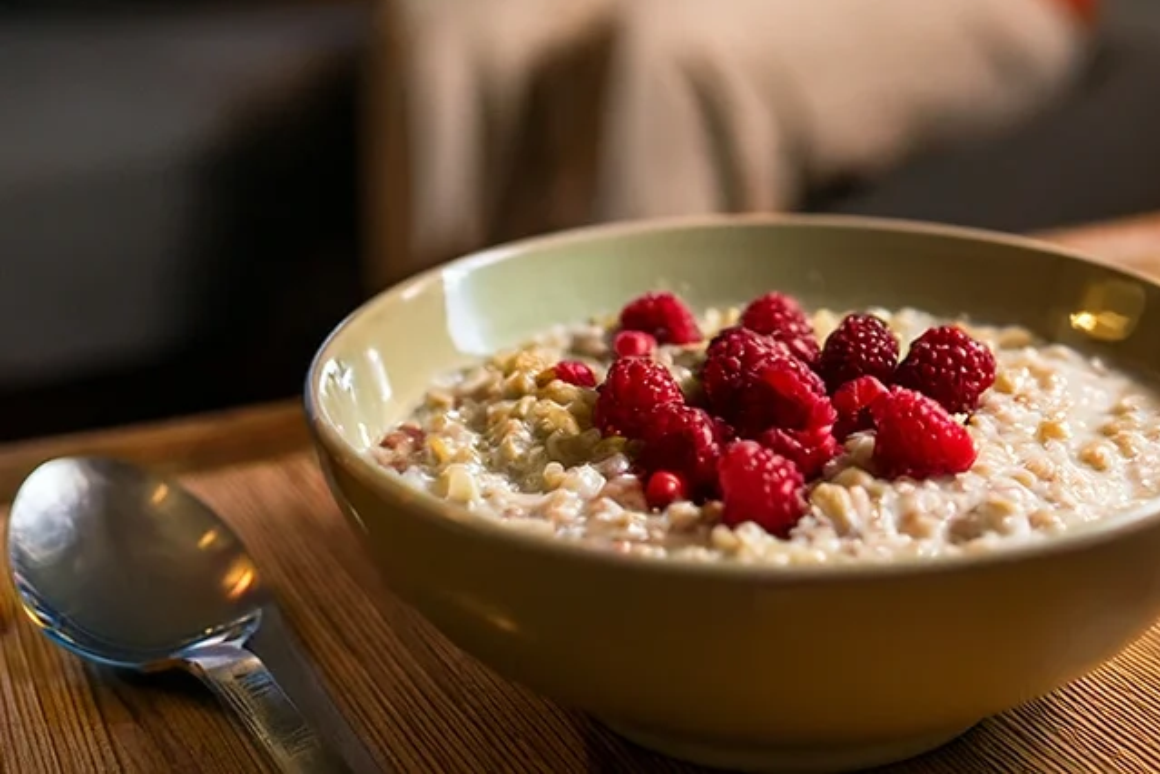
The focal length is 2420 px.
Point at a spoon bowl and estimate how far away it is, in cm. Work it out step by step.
Location: (127, 565)
Opposite edges: (11, 509), (255, 625)
Size in the image = sqrt((255 - 11)**2 + (625 - 509)**2) = 270 px
Actual size ~ 4.9 cm
Distance = focal length * actual size / size in the image = 2420 * 4.9 / 270 = 43.9 cm
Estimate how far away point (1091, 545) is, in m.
0.360
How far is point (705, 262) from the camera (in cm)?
50.2
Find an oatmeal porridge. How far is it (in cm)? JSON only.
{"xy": [792, 438], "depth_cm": 40.5}
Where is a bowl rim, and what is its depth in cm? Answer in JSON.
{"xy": [834, 569], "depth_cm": 35.1}
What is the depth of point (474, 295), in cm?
47.8
